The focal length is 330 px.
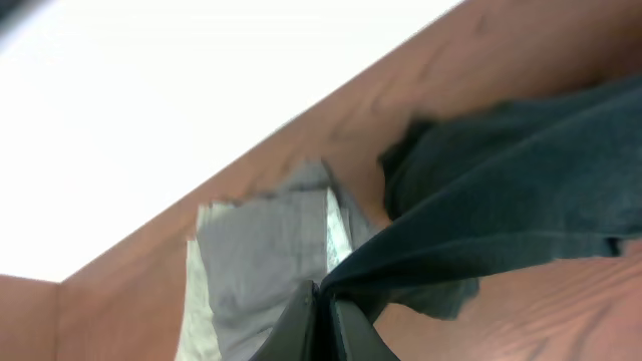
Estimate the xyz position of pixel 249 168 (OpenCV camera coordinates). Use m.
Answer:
(-0.160, -0.024, 0.684)

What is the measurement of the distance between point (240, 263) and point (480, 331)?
13.43 inches

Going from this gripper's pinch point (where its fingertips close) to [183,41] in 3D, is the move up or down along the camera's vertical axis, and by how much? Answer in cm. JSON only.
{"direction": "up", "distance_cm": 23.1}

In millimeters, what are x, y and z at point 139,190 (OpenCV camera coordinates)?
(-357, 19, 622)

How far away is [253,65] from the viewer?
1.768 ft

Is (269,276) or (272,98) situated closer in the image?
(269,276)

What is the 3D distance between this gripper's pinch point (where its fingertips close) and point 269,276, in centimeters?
40.2

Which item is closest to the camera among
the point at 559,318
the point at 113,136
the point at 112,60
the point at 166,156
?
the point at 559,318

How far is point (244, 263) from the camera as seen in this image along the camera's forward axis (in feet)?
1.584

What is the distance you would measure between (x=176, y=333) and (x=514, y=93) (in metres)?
0.719

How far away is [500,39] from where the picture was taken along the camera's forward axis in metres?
0.594

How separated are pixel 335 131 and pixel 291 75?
135 mm

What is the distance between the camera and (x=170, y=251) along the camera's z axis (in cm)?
66.8

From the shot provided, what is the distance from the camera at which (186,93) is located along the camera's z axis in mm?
521

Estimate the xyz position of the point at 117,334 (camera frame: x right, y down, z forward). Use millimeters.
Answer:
(-404, 300, 626)

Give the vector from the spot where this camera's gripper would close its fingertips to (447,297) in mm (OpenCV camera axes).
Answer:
(168, 127, 349)

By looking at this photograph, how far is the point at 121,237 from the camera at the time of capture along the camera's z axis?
0.696 meters

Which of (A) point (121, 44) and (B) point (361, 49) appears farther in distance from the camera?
(B) point (361, 49)

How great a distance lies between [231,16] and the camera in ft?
1.529

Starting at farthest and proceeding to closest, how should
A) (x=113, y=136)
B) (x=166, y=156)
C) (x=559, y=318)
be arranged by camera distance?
(x=166, y=156), (x=113, y=136), (x=559, y=318)

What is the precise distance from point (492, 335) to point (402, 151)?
0.302m

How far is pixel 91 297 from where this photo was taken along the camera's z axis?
696 mm

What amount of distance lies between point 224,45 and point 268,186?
0.882 ft

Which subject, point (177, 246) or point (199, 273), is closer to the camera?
point (199, 273)

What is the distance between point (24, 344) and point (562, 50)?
112.1 centimetres

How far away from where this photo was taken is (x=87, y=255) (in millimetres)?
688

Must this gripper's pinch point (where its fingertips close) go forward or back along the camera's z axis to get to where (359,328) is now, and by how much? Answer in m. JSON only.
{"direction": "back", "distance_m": 0.031}
